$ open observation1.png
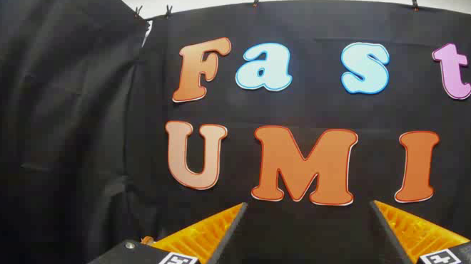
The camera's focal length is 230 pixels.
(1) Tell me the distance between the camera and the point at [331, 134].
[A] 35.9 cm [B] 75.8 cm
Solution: [B]
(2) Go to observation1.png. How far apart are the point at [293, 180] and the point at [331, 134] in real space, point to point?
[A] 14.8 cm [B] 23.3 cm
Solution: [B]
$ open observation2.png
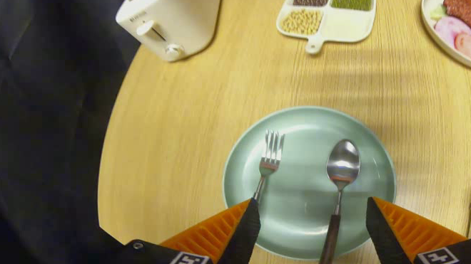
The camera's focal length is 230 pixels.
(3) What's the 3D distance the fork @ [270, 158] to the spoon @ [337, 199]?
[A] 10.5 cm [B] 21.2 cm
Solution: [A]
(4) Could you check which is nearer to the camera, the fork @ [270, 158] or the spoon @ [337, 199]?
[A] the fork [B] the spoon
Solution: [B]
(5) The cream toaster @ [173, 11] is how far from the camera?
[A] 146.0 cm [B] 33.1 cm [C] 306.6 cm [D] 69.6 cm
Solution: [B]
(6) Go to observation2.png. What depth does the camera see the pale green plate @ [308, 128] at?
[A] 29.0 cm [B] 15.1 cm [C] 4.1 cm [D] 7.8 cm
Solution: [A]
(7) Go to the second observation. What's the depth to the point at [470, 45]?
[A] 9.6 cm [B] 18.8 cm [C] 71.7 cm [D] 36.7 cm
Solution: [B]
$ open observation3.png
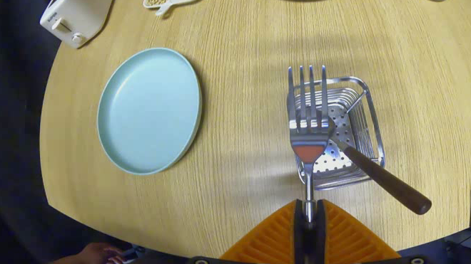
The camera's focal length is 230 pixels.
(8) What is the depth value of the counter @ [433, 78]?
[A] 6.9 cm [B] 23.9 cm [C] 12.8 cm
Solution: [B]
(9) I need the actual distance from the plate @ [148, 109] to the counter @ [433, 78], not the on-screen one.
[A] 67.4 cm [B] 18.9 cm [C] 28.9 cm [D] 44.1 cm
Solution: [D]
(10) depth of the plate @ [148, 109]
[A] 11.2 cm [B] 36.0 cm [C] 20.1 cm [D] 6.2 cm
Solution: [B]
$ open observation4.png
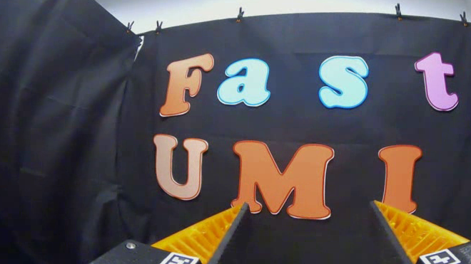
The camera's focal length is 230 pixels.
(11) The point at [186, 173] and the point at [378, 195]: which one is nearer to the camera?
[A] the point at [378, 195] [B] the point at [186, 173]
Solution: [A]
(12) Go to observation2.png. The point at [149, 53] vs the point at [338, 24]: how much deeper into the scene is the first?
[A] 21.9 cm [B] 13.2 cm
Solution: [A]
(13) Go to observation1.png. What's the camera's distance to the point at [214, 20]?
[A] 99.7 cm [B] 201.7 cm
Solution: [A]
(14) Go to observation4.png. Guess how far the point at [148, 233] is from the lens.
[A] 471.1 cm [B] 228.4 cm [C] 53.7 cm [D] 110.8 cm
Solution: [D]
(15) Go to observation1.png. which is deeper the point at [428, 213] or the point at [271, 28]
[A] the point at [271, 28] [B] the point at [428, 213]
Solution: [A]
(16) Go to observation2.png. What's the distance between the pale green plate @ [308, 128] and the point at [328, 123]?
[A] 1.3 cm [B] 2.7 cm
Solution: [B]
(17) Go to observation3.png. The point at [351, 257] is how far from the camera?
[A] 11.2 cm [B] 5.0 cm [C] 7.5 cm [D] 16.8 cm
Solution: [C]
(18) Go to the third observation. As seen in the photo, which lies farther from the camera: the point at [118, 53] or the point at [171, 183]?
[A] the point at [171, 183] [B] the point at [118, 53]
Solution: [B]
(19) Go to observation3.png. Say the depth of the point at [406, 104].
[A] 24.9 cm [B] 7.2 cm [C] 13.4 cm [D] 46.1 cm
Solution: [A]
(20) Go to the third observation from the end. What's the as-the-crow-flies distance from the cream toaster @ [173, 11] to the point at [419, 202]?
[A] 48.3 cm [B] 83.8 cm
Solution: [A]
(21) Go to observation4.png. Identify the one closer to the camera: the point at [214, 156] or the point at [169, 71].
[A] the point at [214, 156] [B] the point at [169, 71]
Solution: [A]
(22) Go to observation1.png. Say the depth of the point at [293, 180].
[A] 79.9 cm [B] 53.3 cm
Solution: [A]
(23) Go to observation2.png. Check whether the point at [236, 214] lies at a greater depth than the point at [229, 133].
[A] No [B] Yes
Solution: [A]
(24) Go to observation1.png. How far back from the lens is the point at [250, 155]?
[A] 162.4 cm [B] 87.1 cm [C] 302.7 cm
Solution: [B]
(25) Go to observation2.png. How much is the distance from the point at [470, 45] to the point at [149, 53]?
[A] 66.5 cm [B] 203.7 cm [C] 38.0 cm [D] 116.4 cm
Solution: [A]
